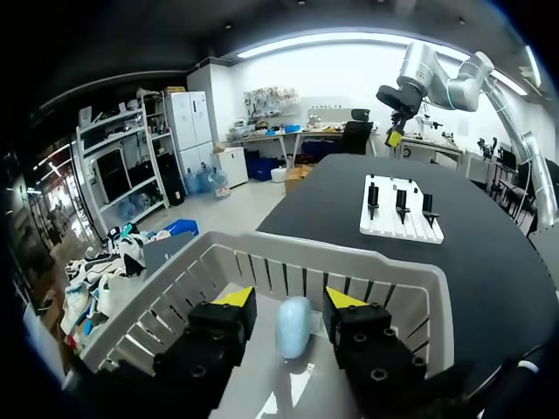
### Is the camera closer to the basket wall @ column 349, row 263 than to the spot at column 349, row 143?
Yep

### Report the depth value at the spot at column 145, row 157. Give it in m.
~2.172 m

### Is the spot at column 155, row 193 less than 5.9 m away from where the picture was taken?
Yep

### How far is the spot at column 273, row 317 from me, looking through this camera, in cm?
~18.0 cm

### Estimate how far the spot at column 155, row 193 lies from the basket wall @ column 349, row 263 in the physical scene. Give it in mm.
~3202 mm

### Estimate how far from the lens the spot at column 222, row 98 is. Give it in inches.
~118.0 in

